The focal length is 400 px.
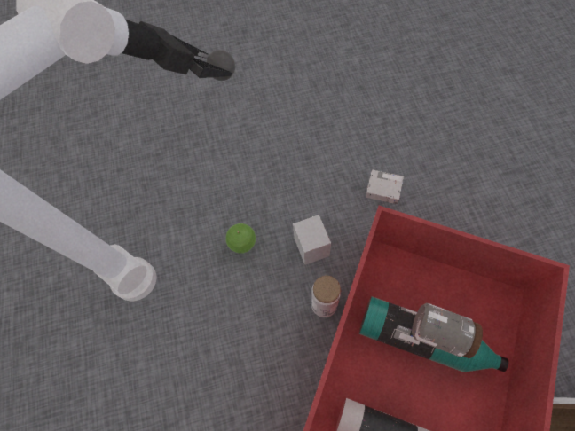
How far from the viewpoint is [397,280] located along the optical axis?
3.159 ft

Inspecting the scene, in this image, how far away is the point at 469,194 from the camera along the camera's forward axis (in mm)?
1056

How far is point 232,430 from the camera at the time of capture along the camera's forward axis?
33.29 inches

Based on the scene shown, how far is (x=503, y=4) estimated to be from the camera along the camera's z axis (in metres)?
1.353

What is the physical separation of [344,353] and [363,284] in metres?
0.169

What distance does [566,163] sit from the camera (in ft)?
3.548

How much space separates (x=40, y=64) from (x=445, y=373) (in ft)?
2.991

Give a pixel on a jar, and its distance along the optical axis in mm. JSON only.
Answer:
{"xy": [325, 296], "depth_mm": 807}

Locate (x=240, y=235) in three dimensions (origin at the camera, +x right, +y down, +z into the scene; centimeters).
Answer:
(-10.9, 4.8, 96.7)

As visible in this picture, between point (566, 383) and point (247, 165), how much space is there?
0.927 meters

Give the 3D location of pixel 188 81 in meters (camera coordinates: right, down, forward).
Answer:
(-0.300, -0.409, 1.271)

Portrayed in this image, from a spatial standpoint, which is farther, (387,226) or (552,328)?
(387,226)

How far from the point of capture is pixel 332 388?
0.866 m

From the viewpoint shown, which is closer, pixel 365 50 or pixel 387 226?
pixel 387 226

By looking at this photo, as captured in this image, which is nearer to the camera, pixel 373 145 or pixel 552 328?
pixel 552 328

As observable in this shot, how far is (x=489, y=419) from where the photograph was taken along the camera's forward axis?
82.2 centimetres

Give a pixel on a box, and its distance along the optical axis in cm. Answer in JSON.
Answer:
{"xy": [311, 239], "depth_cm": 92.8}

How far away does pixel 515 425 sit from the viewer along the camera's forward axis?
0.763 metres

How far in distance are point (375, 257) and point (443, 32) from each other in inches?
32.15
